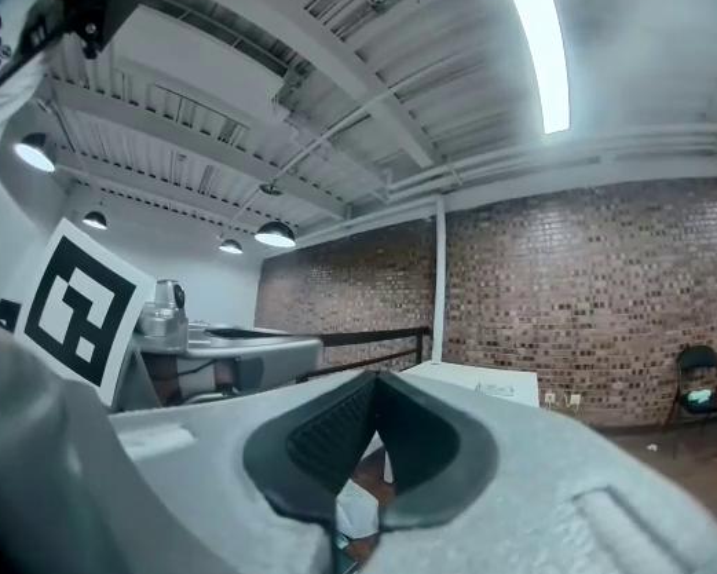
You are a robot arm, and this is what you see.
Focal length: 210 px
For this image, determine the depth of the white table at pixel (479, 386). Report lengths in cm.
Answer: roughly 102.8 cm
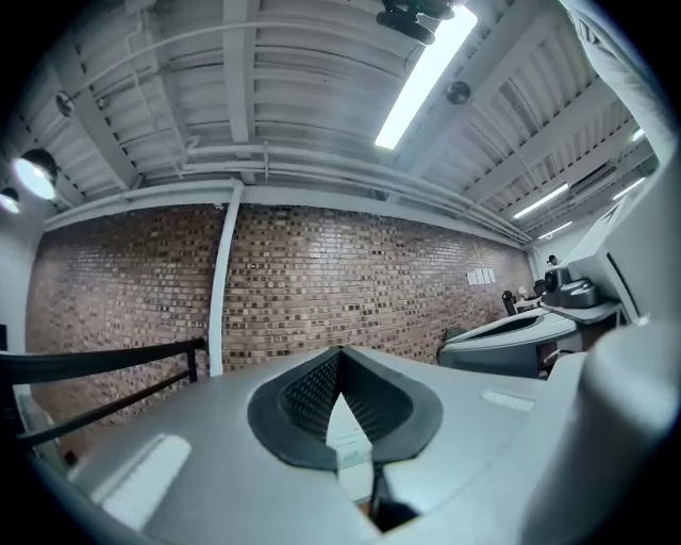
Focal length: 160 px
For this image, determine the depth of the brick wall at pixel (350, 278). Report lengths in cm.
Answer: roughly 170.9 cm
